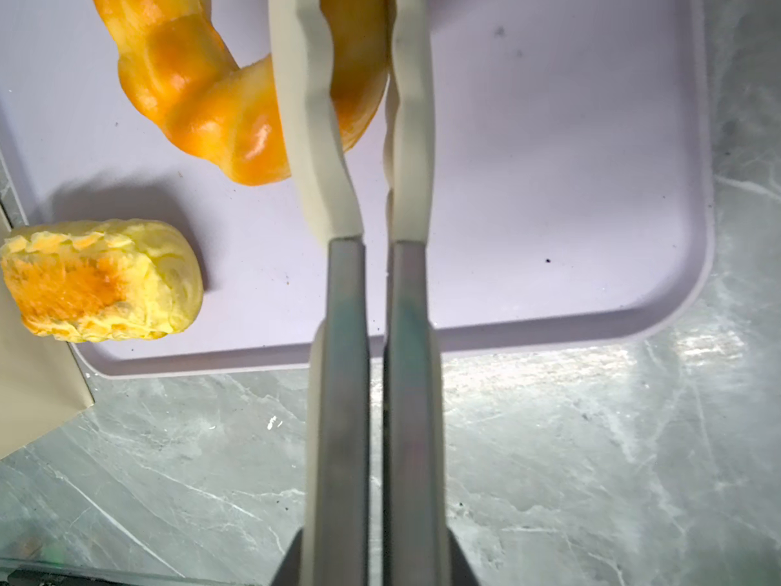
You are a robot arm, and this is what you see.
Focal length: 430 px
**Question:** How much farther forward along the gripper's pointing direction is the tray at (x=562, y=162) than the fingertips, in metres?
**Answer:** 0.110 m from the fingertips.

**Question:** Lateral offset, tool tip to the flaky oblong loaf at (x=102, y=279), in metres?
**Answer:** Close to 0.140 m to the left.

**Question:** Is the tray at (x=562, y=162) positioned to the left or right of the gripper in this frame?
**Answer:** Easy: right.

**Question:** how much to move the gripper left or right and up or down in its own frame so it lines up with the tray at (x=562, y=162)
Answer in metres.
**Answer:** You'd move 0.076 m to the right and 0.057 m up.

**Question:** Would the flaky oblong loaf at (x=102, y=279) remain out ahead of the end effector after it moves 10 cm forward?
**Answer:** Yep.

